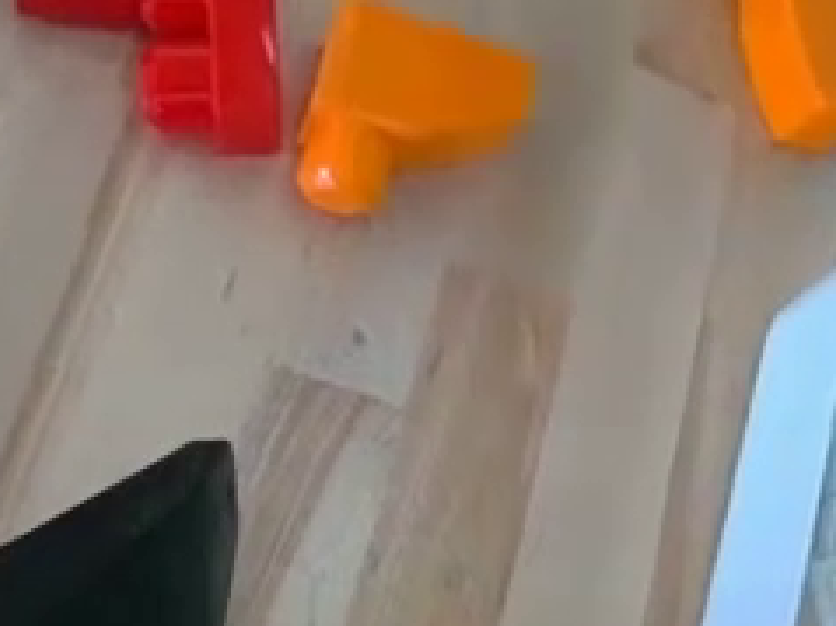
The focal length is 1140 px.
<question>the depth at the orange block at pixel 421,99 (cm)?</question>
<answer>Roughly 32.8 cm.</answer>
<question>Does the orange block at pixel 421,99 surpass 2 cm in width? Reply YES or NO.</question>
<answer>YES.</answer>
